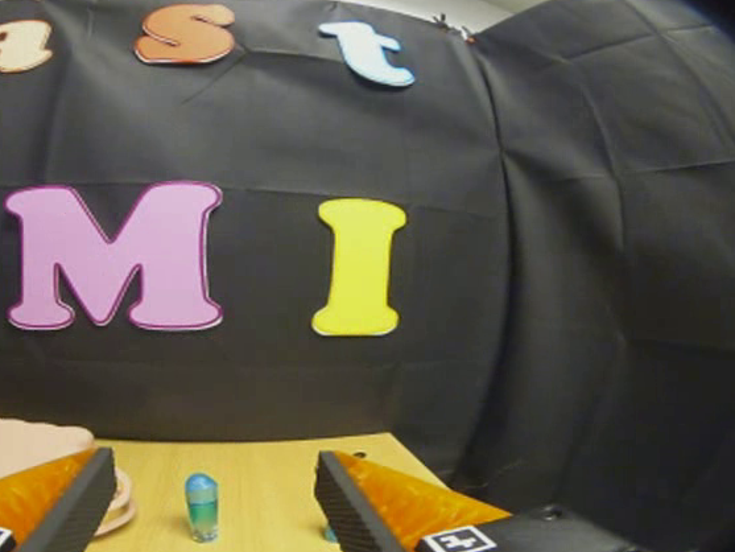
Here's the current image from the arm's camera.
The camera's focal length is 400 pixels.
Give me the range from the camera to the bottle at 202,506. Answer in cm.
Answer: about 33.2 centimeters
I'd like the distance from the camera to the point at 214,452. Answer in cm.
Answer: about 59.3 centimeters
Could you tell me how far apart the point at 434,112 and the bottle at 202,506 really are, in cm?
Answer: about 87.4 centimeters
Estimate depth: the point at 503,394. Answer in cm.
Answer: about 86.0 centimeters
Straight-line distance, the point at 430,406 to the point at 503,394, in cm?
Answer: about 19.6 centimeters
What's the range from the camera to the point at 430,406, in cm?
Answer: about 82.4 centimeters
How far off is the point at 434,112 from whoever took this picture, in cm?
Answer: about 77.9 centimeters
The point at 388,333 and the point at 214,452: distance, in cm?
Answer: about 40.1 centimeters
